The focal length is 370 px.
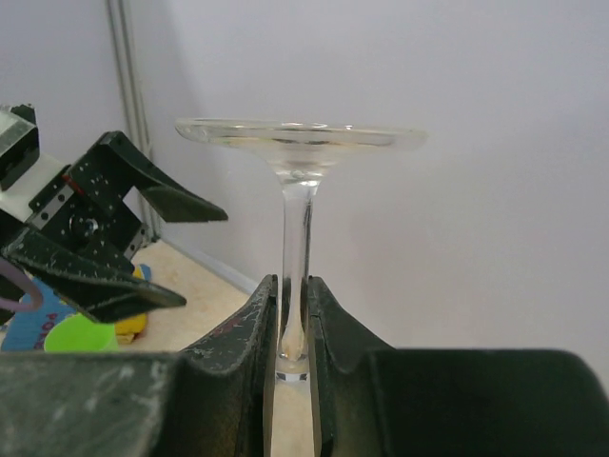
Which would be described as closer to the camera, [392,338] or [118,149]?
[118,149]

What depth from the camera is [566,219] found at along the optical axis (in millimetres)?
430

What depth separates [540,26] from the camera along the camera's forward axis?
37.2 centimetres

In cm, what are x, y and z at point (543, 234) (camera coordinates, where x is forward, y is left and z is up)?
(45.2, -29.3, -0.4)

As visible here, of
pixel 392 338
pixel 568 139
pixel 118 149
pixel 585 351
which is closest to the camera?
pixel 118 149

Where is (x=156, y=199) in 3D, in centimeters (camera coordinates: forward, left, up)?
(35.1, 14.0, 3.0)

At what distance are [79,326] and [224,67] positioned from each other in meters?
0.468

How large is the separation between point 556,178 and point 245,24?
0.484 metres

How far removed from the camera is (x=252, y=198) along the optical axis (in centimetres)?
73.6

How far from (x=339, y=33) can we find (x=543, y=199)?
333mm

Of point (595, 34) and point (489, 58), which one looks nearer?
point (595, 34)

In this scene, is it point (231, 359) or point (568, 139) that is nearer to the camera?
point (231, 359)

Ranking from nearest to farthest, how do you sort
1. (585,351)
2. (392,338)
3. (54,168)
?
(54,168) → (585,351) → (392,338)

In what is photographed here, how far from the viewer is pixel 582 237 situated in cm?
42.8

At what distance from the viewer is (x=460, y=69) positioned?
43.1cm

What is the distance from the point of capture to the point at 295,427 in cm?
59.4

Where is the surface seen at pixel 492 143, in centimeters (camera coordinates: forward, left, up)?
(44.4, -22.6, 10.6)

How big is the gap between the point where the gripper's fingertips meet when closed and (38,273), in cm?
21.0

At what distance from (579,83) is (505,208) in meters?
0.154

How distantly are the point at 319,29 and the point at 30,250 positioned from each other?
0.442 meters

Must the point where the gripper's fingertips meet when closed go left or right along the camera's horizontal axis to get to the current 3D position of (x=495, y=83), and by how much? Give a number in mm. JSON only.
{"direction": "right", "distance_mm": 219}

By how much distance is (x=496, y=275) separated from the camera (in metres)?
0.509

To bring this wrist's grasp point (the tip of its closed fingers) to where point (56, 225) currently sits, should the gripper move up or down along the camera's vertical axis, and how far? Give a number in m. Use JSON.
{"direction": "up", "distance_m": 0.025}

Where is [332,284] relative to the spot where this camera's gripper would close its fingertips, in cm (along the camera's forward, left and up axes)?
(55.2, -5.6, -7.8)

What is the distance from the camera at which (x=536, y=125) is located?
1.345ft

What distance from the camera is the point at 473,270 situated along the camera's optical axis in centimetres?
52.5

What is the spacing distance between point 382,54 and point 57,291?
0.441 metres
